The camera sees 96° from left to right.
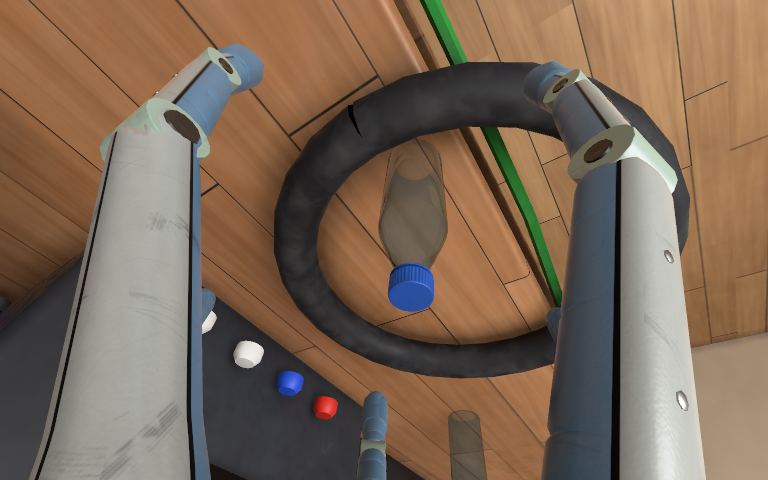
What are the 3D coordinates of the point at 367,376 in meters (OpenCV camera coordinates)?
(-0.034, 0.278, 0.701)

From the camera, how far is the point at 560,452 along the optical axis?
3.9cm

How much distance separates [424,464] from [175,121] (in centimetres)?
115.2

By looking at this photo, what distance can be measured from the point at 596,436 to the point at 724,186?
1.730 metres

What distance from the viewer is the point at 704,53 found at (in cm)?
99.7

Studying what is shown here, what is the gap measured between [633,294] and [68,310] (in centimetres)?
54.1

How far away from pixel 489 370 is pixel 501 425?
1.112 feet

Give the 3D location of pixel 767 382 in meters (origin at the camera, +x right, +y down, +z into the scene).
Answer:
(1.777, 0.660, 1.596)

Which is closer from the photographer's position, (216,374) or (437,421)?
(216,374)

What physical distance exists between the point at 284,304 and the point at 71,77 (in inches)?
15.17

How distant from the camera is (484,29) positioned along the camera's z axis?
1003mm

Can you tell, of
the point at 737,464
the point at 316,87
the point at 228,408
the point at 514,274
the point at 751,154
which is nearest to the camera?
the point at 316,87

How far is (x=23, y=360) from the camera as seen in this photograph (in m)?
0.355

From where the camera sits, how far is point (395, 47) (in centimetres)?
31.8

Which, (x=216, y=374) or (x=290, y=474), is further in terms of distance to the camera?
(x=290, y=474)

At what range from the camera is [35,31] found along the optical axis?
33.5 centimetres

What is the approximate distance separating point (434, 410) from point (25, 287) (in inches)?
32.13

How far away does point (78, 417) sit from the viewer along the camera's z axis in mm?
35

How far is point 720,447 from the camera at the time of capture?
153.6 centimetres

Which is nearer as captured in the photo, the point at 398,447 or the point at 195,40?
the point at 195,40

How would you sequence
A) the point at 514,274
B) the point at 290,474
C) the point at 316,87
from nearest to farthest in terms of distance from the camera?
the point at 316,87 < the point at 514,274 < the point at 290,474

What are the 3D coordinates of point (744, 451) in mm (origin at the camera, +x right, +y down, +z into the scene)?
(1559, 914, 1489)

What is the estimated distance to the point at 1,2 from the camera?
1.053 feet
